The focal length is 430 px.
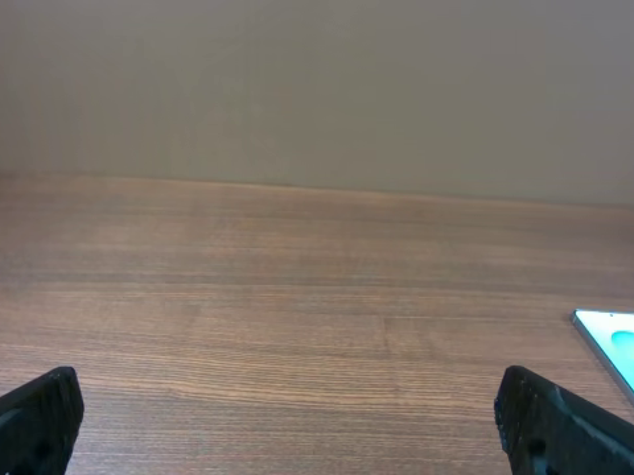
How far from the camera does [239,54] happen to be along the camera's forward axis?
1.783 feet

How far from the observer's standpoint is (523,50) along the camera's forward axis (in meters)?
0.546

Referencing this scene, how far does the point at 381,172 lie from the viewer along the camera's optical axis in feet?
2.060

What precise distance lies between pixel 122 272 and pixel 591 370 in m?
0.425

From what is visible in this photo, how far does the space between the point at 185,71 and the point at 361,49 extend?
229mm

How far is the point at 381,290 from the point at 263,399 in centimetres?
17.1

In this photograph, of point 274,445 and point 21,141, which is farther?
point 21,141

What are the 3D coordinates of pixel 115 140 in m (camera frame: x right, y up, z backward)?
(-0.290, 0.139, -0.597)

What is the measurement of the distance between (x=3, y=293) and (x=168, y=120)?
12.29 inches

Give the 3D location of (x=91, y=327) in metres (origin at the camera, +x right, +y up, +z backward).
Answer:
(-0.188, -0.075, -0.345)

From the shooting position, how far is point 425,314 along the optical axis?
39.9 cm

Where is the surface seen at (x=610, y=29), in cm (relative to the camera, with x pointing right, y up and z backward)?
(35.5, 25.2, -53.6)

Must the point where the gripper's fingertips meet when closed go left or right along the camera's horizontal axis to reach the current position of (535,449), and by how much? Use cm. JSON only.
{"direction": "right", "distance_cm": 4.9}

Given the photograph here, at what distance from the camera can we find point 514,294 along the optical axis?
43.8 centimetres

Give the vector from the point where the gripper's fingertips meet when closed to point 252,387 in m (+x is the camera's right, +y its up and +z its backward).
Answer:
(-0.040, -0.075, -0.213)

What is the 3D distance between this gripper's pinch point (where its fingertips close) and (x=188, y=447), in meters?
0.208

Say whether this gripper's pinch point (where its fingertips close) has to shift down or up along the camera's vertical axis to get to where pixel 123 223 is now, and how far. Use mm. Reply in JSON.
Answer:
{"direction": "up", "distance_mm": 51}

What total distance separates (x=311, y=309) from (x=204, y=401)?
0.431 feet

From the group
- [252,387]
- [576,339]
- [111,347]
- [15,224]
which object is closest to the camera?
[252,387]

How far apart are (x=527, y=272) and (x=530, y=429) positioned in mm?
430

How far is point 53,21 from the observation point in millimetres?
518

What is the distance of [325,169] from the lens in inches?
24.57

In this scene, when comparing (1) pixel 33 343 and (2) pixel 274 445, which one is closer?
(2) pixel 274 445

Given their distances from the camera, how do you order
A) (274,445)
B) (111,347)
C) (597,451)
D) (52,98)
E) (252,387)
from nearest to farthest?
(597,451), (274,445), (252,387), (111,347), (52,98)

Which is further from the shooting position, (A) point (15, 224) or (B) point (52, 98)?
(B) point (52, 98)

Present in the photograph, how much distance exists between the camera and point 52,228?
47.7 centimetres

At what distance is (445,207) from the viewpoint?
60.8cm
